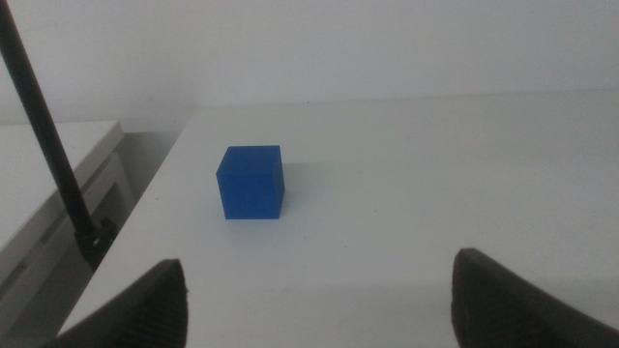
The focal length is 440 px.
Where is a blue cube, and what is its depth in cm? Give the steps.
Position in the image: (250, 182)
Edge pixels: (250, 146), (250, 218)
Size in the image = 218 - 146 = 72 px
True size ≈ 6.6 cm
Depth = focal length · true size / size in the image = 440 · 6.6 / 72 = 40.3 cm
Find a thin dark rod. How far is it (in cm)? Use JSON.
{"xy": [48, 145], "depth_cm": 41.4}
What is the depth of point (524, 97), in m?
0.608
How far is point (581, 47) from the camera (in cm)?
58.6
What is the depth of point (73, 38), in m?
0.598
